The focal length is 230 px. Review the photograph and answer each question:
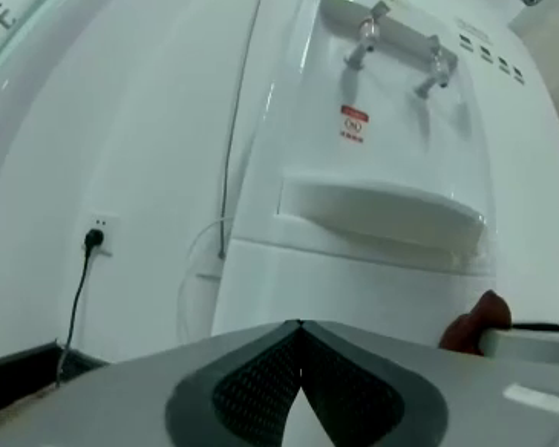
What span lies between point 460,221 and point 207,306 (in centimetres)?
44.4

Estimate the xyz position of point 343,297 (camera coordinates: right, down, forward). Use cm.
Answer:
(4.8, 5.7, 16.8)

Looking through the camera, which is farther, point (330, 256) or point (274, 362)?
point (330, 256)

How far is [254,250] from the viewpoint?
6.56 inches

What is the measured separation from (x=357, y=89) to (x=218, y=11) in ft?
2.20

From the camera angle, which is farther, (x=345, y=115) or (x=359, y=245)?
(x=345, y=115)

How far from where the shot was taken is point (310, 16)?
21.7 cm

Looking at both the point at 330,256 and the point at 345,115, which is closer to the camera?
the point at 330,256

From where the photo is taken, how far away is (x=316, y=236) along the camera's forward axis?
0.17 metres

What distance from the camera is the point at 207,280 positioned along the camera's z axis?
45.5cm

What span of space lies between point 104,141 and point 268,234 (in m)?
0.56

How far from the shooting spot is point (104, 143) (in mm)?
478

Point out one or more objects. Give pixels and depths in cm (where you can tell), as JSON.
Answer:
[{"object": "cloth", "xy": [481, 322], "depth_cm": 14.3}, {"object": "black power cable", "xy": [81, 282]}, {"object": "drip tray", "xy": [386, 204], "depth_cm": 16.0}]

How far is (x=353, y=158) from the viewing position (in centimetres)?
22.5

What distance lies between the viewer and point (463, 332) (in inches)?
5.99

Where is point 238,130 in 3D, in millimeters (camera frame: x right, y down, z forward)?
(-97, -211, 502)

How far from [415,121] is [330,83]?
0.12 m

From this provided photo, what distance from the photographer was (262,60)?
1.763 ft
